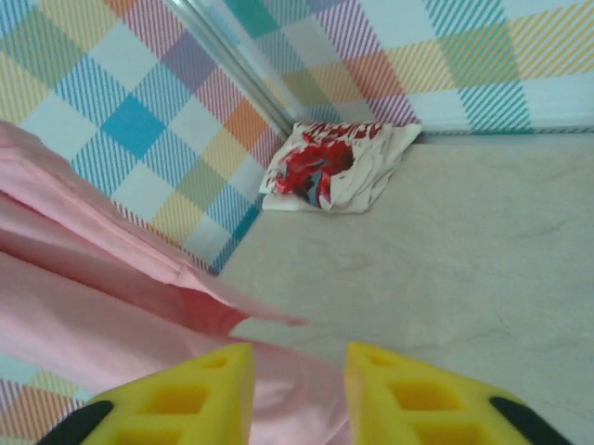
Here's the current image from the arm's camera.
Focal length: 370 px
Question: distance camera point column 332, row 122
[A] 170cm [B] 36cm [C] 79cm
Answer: C

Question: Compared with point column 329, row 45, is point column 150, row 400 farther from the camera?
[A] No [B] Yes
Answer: A

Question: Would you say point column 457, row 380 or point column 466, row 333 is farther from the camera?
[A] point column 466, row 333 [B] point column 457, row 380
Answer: A

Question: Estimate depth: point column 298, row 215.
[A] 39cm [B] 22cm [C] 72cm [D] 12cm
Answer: C

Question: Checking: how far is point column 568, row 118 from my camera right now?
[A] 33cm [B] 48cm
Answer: B

